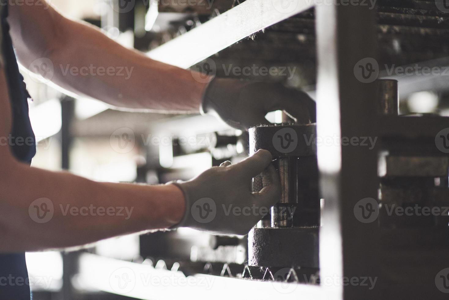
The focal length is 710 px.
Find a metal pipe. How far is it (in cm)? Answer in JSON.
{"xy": [388, 97], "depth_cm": 106.6}
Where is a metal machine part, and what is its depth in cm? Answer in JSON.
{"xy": [293, 199], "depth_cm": 106.6}
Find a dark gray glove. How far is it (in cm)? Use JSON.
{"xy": [255, 102], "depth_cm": 116.0}
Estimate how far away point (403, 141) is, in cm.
116.3
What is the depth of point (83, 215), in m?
0.951
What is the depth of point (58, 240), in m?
0.954
